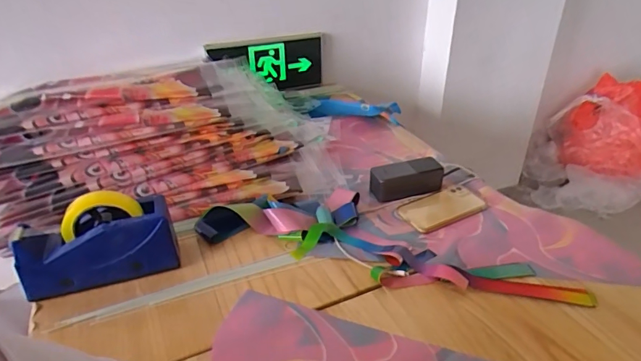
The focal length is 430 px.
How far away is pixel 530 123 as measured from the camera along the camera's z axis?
1600 mm

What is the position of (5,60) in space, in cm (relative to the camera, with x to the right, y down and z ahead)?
(-67.3, -25.6, 91.6)

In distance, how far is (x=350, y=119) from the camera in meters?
1.067

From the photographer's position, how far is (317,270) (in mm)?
640

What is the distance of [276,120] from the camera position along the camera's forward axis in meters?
0.890

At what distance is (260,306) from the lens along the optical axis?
58.3 centimetres

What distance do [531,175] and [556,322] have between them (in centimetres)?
130.1

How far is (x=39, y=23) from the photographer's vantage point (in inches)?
35.41

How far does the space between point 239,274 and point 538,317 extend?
414mm

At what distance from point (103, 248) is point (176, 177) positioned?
0.705 ft

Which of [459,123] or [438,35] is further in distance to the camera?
[459,123]

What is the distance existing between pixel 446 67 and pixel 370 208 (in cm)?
93.6

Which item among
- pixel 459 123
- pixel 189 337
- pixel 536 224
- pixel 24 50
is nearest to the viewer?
pixel 189 337

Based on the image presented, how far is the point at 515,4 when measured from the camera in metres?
1.418

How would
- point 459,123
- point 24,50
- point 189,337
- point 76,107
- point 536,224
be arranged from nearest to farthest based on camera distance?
point 189,337 < point 536,224 < point 76,107 < point 24,50 < point 459,123

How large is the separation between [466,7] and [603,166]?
0.780 meters

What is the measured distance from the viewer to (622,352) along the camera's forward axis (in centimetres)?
51.3

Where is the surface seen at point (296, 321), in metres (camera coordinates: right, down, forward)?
(-0.031, 0.185, 0.562)

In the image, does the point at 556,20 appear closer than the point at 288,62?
No

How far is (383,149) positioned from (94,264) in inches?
23.76

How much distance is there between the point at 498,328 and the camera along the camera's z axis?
0.550m

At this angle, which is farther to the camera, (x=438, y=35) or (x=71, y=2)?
(x=438, y=35)

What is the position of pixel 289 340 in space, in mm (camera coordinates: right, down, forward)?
(-39, 201, 538)
